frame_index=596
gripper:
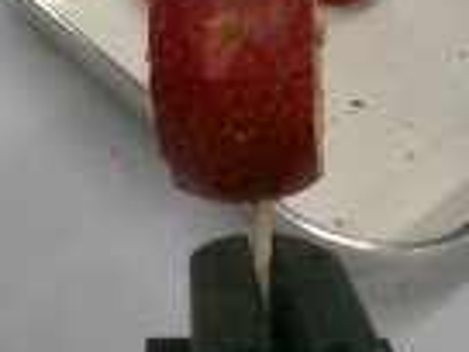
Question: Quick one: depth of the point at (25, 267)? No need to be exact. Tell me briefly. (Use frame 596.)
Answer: Close to 0.16 m.

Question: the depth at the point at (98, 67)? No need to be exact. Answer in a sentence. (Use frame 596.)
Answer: It's 0.18 m away.

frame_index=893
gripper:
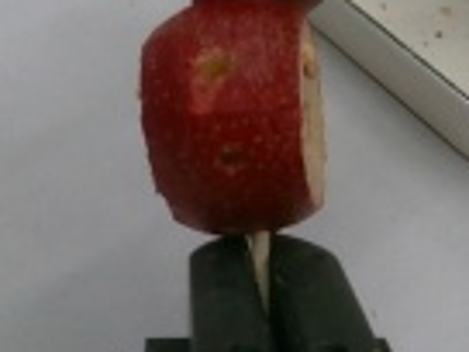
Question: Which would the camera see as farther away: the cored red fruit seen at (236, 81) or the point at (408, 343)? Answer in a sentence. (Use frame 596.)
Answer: The point at (408, 343) is further.

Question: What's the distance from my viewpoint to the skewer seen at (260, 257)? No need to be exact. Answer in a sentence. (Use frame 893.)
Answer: It's roughly 0.09 m from the lens.

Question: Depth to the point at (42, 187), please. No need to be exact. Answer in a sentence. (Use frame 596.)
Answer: It's roughly 0.17 m from the lens.

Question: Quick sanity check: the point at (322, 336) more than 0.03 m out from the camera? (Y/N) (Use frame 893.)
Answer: Y

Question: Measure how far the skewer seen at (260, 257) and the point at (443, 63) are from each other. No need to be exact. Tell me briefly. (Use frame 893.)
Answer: 0.12 m

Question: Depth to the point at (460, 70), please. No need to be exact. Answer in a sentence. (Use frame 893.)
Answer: It's roughly 0.19 m from the lens.

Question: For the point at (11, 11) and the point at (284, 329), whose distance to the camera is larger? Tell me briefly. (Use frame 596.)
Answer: Looks like the point at (11, 11).

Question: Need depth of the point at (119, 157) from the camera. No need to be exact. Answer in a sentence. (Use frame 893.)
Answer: Its depth is about 0.16 m.

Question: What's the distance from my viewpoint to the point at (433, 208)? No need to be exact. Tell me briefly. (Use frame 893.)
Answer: Looks like 0.17 m.

